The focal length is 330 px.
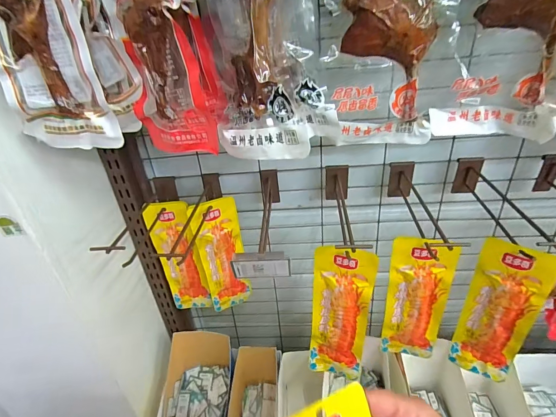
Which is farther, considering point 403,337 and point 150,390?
point 150,390

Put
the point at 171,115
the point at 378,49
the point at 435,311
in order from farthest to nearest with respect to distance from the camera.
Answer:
the point at 435,311
the point at 378,49
the point at 171,115

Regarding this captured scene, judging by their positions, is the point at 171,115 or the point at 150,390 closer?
the point at 171,115

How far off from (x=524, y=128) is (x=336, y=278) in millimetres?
281

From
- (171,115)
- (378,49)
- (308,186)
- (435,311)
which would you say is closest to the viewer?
(171,115)

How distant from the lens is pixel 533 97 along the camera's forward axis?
0.364 metres

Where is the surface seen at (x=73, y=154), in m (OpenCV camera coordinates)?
(-0.263, -0.069, 0.420)

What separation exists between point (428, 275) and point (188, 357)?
1.645 feet

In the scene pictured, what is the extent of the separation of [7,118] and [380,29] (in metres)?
0.388

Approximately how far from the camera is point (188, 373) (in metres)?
0.669

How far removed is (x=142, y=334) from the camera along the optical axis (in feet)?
1.950

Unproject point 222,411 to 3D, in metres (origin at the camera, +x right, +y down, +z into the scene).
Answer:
(-0.103, 0.373, 0.608)

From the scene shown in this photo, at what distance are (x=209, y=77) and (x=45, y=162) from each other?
0.704 feet

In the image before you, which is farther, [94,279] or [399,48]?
[94,279]

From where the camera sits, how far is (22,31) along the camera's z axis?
0.262 metres

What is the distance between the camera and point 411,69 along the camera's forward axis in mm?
354

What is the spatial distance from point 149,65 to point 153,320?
0.501 metres

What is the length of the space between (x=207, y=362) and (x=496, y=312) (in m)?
0.541

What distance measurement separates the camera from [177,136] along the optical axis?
33.2 cm

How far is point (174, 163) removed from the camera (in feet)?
1.864

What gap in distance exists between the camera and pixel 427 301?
0.446 m

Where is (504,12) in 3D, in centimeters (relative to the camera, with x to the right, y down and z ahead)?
(22.4, -19.4, 33.5)

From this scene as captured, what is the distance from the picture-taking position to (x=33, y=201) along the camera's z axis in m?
0.357
